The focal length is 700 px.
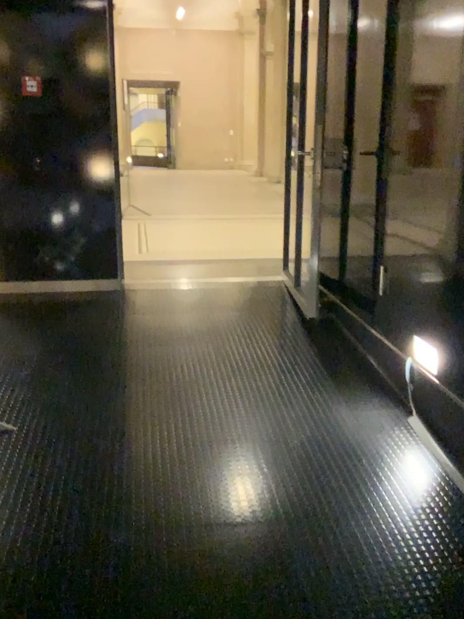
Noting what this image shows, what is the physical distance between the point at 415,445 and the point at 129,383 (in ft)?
4.95

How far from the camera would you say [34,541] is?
7.95 ft

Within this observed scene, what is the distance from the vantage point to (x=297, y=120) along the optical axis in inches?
166

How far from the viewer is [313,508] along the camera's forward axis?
2615 mm

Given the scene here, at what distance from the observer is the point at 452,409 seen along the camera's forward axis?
300 centimetres

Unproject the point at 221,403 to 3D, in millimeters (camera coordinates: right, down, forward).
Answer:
(-50, 463, 3483)

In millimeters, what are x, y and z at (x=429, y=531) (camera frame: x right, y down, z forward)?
(699, 788, 2480)

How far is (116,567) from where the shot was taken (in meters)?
2.29

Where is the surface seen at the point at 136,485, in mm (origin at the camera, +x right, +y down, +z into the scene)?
(-374, 687, 2760)

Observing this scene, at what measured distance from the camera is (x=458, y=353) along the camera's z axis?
3.21 metres

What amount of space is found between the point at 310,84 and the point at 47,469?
264 centimetres

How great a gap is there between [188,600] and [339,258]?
261cm

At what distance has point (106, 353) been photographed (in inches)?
164

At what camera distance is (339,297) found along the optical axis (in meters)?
4.33

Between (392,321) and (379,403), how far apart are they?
19.8 inches

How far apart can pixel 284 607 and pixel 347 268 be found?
254 centimetres

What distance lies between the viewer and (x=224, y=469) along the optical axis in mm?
2880
